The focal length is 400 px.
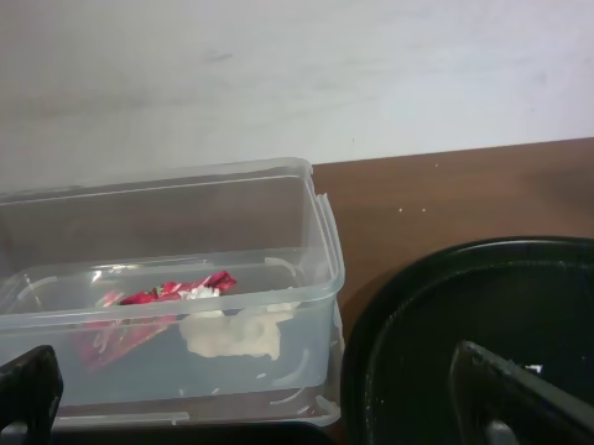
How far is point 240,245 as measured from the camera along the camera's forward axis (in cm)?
41.5

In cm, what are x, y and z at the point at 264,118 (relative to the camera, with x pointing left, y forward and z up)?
(4.9, 58.7, 15.3)

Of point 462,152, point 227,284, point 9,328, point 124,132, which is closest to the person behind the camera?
point 9,328

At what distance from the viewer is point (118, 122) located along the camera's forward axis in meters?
0.56

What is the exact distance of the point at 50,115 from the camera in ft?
1.79

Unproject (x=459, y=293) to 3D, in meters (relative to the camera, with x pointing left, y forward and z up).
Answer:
(-0.138, 0.358, -0.061)

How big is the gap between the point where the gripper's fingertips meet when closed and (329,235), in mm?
183

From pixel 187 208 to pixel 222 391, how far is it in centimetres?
18.2

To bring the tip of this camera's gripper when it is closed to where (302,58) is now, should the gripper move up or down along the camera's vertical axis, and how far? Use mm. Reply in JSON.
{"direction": "up", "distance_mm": 258}

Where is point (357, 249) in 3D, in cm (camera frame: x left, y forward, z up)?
(-6.1, 42.8, -2.8)

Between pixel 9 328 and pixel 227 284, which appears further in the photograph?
pixel 227 284

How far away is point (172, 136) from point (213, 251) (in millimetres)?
249

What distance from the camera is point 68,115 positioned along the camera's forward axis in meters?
0.55

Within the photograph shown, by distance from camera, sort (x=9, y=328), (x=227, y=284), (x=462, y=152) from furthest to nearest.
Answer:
(x=462, y=152), (x=227, y=284), (x=9, y=328)

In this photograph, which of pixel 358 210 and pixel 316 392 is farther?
pixel 358 210

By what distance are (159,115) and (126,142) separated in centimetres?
6.7

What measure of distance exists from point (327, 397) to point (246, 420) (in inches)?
2.18

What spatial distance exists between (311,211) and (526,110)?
0.48m

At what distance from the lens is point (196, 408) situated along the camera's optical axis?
0.27 m

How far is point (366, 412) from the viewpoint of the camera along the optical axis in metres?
0.26

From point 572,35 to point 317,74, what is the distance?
0.35 m

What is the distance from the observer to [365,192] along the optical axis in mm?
545

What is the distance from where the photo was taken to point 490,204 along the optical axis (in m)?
0.50

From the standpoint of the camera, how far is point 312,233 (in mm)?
322

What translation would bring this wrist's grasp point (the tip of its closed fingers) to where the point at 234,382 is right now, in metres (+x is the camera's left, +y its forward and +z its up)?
(0.034, 0.181, -0.078)

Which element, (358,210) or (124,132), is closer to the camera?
(358,210)

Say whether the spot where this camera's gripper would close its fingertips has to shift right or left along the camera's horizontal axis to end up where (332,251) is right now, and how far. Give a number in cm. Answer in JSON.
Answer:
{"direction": "right", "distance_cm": 3.2}
